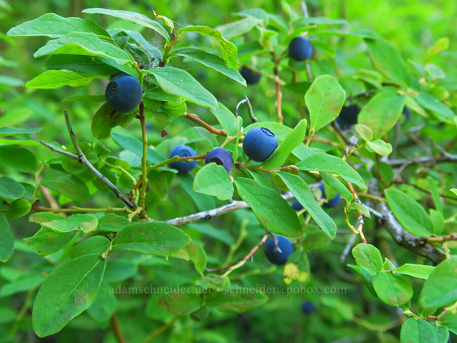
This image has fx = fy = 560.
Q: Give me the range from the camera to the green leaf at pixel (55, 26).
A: about 0.121 m
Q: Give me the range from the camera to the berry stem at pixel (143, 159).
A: about 0.138 m
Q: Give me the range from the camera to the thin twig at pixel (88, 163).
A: about 0.138 m
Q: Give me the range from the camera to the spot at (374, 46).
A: about 0.190 m
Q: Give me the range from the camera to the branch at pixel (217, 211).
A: about 0.153 m
